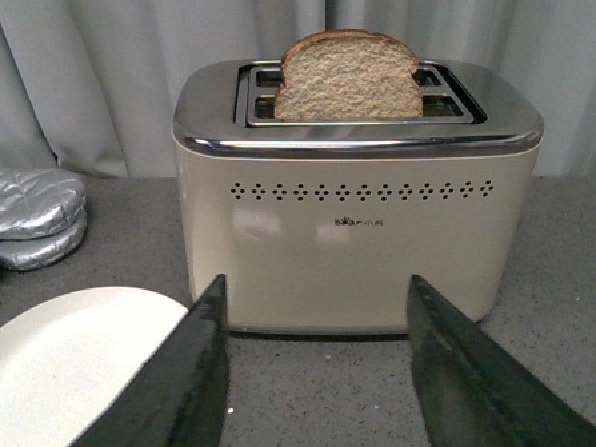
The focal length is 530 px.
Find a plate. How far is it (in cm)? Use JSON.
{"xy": [47, 372], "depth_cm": 39.1}
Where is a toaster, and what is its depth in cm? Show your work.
Pixel: (318, 216)
Edge pixels: (180, 198), (524, 198)
Size in the image = 524 - 180 = 344 px
Real size ≈ 23.1 cm
Distance from the camera = focal length · real size / size in the image = 530 · 23.1 / 344 = 35.6 cm
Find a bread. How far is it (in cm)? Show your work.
Pixel: (344, 75)
Edge pixels: (283, 75), (412, 75)
Size in the image = 412 - 283 = 129 px
Real size ≈ 8.5 cm
Distance from the camera = focal length · real size / size in the image = 530 · 8.5 / 129 = 34.9 cm
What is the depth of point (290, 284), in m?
0.378
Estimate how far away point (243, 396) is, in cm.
37.4
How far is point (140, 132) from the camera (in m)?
0.619
